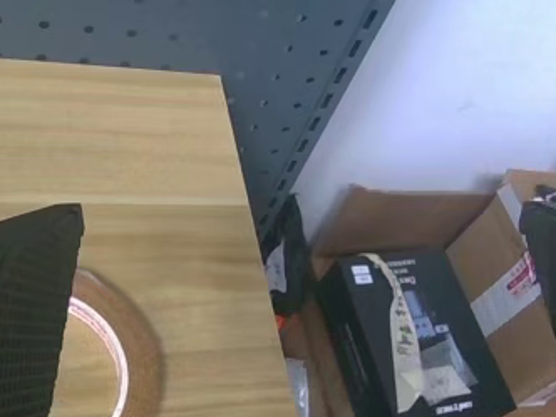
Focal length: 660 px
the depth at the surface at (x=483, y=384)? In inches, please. The camera is 30.5 inches from the surface at (x=483, y=384).
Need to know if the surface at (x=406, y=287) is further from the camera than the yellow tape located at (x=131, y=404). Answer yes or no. Yes
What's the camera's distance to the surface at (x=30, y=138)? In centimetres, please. 33.9 centimetres or so.
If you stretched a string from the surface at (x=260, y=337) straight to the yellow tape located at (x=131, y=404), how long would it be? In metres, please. 0.069 metres
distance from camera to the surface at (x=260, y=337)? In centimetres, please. Depth: 30.9 centimetres.
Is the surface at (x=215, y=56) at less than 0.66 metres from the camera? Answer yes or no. Yes
